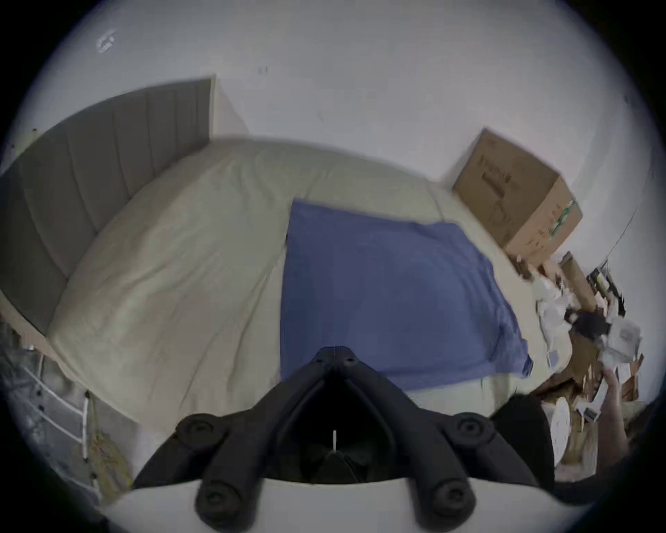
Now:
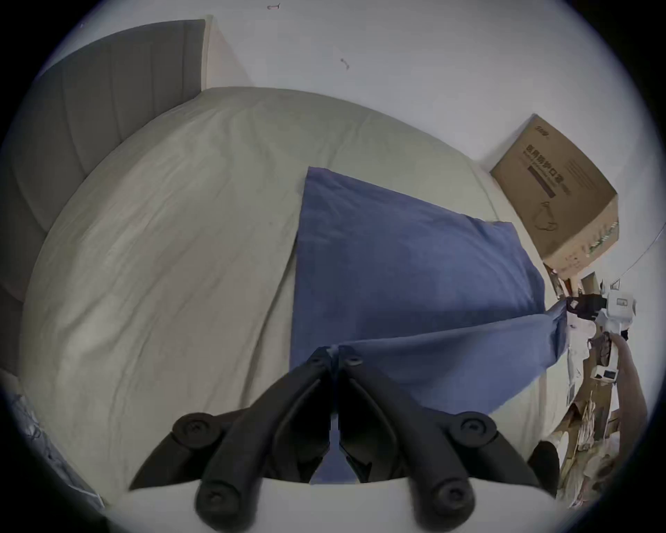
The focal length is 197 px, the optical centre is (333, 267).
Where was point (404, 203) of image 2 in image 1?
[357, 216]
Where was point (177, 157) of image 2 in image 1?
[213, 193]
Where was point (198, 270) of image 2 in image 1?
[242, 250]
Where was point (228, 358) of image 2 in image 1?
[260, 286]
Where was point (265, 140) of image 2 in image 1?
[269, 184]
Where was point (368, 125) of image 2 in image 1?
[339, 166]
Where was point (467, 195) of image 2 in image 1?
[414, 208]
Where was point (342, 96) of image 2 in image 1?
[320, 142]
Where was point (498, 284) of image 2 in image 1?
[432, 260]
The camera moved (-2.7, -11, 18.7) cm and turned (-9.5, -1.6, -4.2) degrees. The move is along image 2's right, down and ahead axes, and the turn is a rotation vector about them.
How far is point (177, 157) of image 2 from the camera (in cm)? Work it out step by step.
Match in image 1: (213, 193)
Lens distortion: too large to triangulate
Depth by eye ≈ 24.4 cm
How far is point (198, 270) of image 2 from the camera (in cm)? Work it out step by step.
Match in image 1: (242, 250)
Lens distortion: too large to triangulate
Depth by eye ≈ 17.3 cm
